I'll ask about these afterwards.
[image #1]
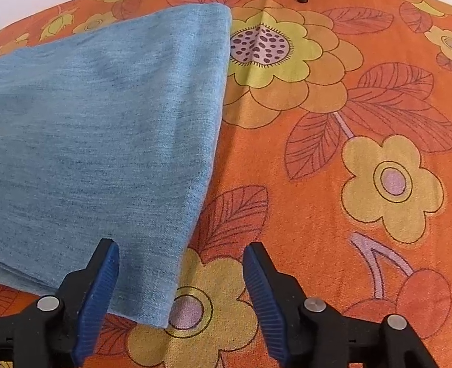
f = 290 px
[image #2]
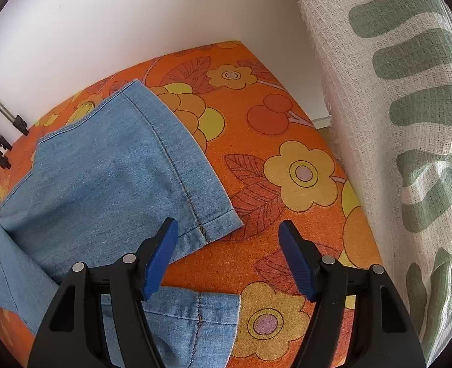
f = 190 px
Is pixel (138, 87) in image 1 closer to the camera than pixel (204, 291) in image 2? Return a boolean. False
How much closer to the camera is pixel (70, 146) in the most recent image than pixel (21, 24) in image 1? 22.4 cm.
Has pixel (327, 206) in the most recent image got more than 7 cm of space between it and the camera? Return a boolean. True
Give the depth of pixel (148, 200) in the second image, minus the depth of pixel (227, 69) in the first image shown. -4.1 cm.
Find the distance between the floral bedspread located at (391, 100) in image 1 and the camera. 17.9 cm.
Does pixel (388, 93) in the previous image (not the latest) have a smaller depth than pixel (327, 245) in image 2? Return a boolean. False
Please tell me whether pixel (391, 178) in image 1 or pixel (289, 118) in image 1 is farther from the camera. Pixel (289, 118) in image 1.
